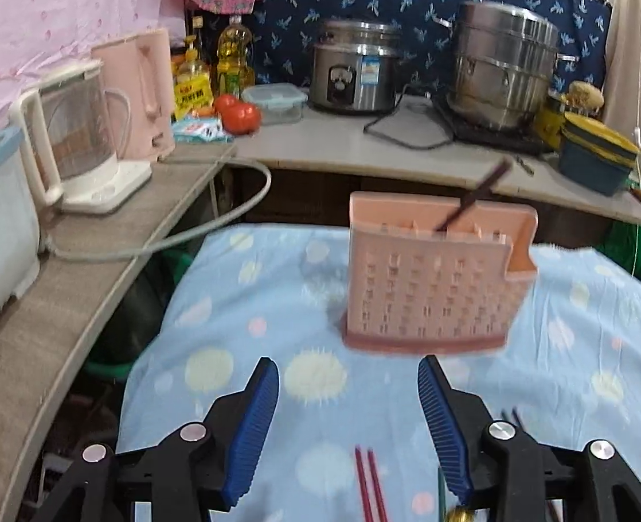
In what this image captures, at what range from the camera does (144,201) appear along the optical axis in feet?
1.568

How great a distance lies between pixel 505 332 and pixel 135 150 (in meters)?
0.634

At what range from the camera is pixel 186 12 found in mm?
867

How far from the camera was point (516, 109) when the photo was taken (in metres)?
0.709

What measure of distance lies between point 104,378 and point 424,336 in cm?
51.4

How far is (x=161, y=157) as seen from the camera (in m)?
0.593

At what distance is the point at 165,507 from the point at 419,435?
0.280m

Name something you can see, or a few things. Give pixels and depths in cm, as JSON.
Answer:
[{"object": "blue dotted cloth", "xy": [254, 335], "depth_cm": 36.6}, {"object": "wooden side shelf", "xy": [59, 301], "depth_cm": 31.4}, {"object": "pink kettle", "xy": [139, 95], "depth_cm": 49.3}, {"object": "blender", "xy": [75, 133], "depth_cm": 40.1}, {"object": "pink slotted utensil caddy", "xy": [430, 282], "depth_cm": 29.6}, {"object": "steamer pot", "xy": [505, 64], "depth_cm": 63.4}]

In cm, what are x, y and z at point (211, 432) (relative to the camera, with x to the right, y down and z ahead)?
(-2.6, 4.0, 7.4)

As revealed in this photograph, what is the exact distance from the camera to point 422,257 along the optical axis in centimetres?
28.3

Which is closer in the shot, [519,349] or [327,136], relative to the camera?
[519,349]

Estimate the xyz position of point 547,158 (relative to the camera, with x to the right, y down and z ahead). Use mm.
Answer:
(605, -282, 781)

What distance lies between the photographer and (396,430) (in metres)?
0.283

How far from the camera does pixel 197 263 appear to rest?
450mm

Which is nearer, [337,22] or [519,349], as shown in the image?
[519,349]

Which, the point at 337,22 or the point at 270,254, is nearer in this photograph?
the point at 270,254

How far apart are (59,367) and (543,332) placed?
0.528 meters

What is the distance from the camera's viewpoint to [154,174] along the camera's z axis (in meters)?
0.546
